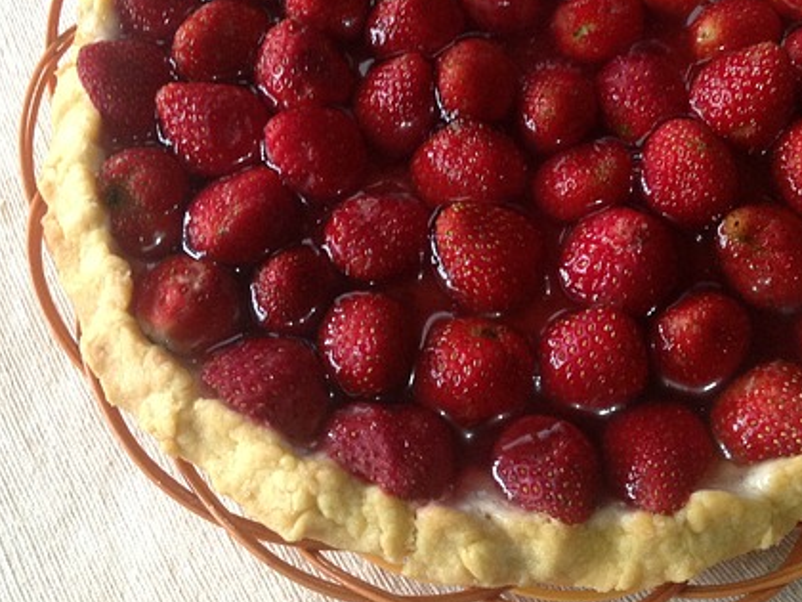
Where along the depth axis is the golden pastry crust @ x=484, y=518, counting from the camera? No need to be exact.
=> It's roughly 16 inches from the lens.
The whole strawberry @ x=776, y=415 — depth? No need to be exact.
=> Maybe 16 inches.
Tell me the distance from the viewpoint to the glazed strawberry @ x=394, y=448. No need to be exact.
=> The depth is 16 inches.
